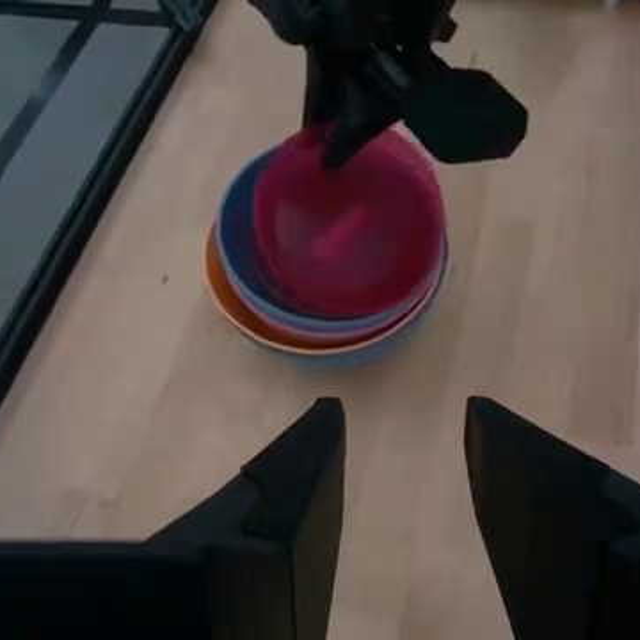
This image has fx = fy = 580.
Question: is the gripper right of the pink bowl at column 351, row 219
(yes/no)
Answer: yes

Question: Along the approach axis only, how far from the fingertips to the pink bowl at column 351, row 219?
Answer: 28.9 centimetres

